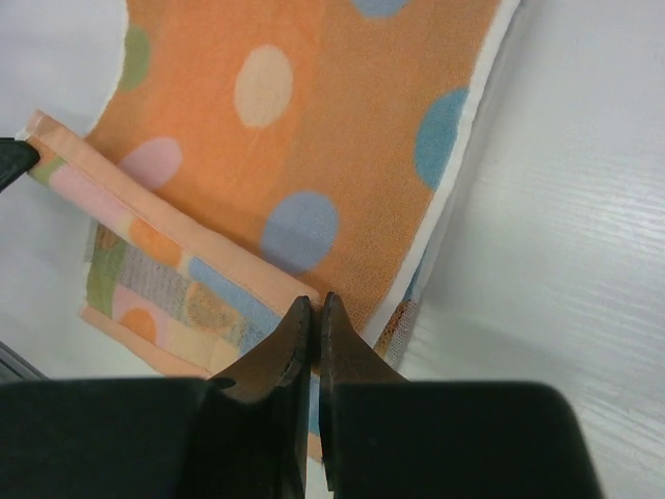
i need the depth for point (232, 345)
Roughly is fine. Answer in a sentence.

From the viewpoint of this photo, point (232, 345) is 0.22 m away.

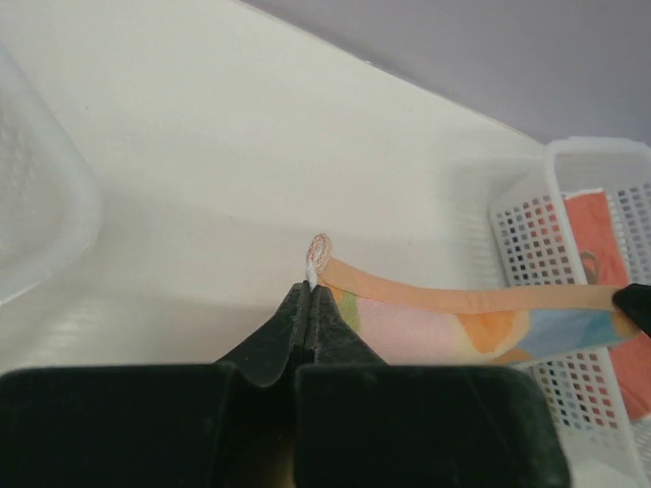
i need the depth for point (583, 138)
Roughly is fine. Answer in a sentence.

From the viewpoint of this photo, point (583, 138) is 0.41 m away.

